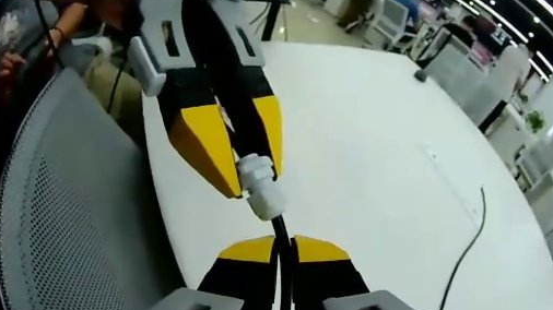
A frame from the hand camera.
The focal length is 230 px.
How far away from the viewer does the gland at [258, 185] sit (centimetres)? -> 11.0 centimetres
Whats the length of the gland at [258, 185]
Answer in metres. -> 0.035 metres
